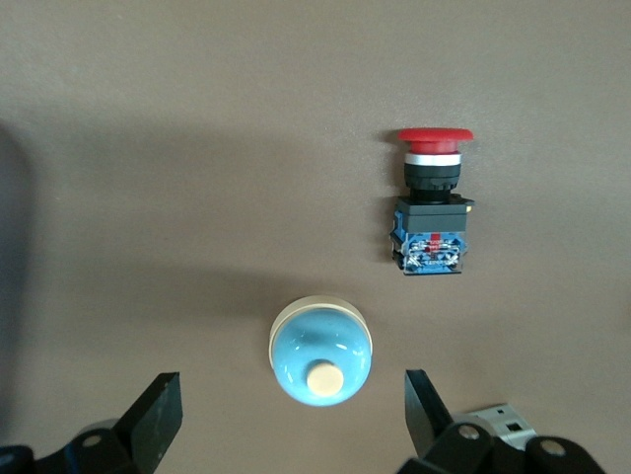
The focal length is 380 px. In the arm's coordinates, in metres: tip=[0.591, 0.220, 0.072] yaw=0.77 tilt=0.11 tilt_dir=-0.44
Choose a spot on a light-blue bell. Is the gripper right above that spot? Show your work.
Light-blue bell: pixel (320, 345)
Spot straight below the gripper: (293, 320)
Error right in the image ≈ 0.015 m
Error up in the image ≈ -0.009 m
Image right, in the arm's axes = (cos(yaw), sin(yaw)) = (cos(0.77), sin(0.77)) = (0.718, 0.696)
Image up, in the arm's axes = (-sin(yaw), cos(yaw)) = (-0.696, 0.718)
Move = error right · image right + error up · image up = 0.015 · (0.718, 0.696) + (-0.009) · (-0.696, 0.718) = (0.017, 0.004) m
New position = tip + move = (0.591, 0.220) + (0.017, 0.004) = (0.608, 0.224) m
Distance to move = √(0.017² + 0.004²) = 0.017 m
Lined up (within 0.02 m)? 0.017 < 0.02, so yes
